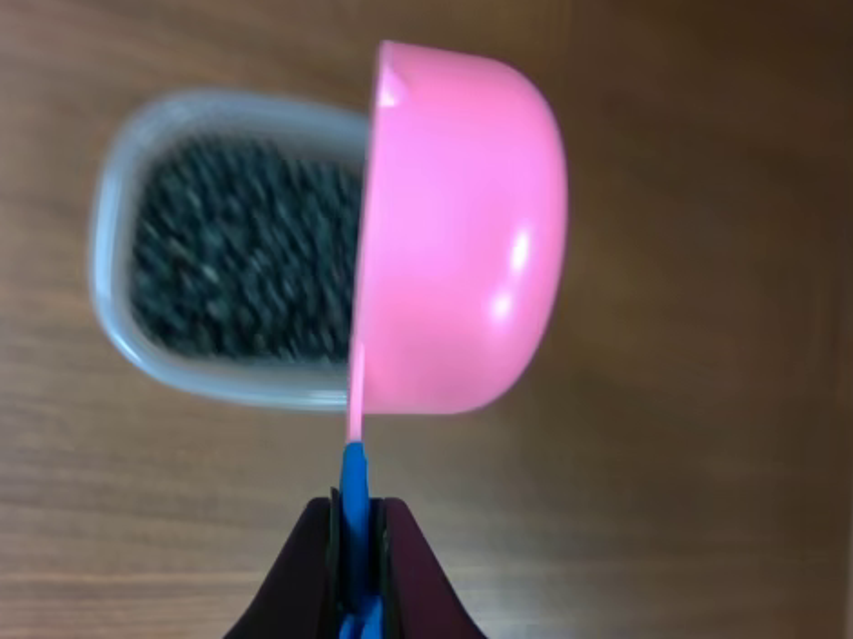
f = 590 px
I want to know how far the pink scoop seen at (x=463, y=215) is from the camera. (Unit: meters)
It's roughly 0.088 meters from the lens.
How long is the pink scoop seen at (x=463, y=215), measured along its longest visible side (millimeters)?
Somewhere around 60 millimeters.
